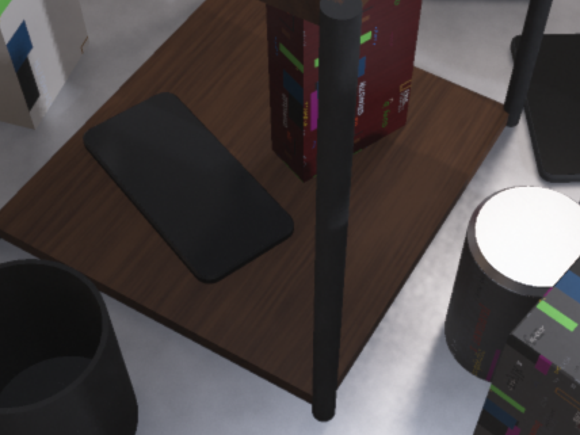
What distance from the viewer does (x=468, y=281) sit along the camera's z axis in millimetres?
522

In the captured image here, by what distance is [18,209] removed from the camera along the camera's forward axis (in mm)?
644

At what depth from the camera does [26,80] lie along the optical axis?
2.209 ft

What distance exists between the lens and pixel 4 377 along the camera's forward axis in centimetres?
57.1

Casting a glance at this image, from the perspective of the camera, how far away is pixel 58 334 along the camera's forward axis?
0.57 meters

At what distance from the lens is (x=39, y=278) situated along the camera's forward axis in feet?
1.70

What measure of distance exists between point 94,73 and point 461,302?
349mm

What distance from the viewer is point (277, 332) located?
1.922 feet

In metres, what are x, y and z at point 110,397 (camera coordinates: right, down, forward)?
(-0.094, 0.095, 0.503)

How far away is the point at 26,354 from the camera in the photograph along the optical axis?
1.880ft

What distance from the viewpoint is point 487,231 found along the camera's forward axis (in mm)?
511

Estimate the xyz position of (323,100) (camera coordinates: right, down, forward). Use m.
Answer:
(0.012, -0.042, 0.348)

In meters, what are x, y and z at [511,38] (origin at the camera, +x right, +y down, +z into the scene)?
(0.176, -0.142, 0.758)
